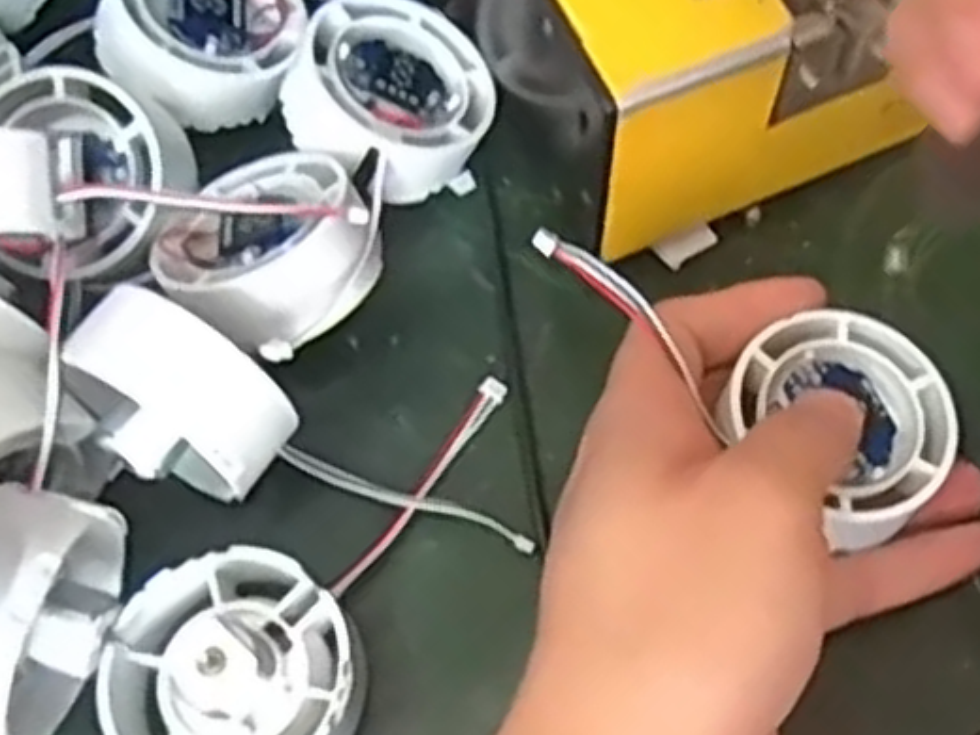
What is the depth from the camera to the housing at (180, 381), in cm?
29.5
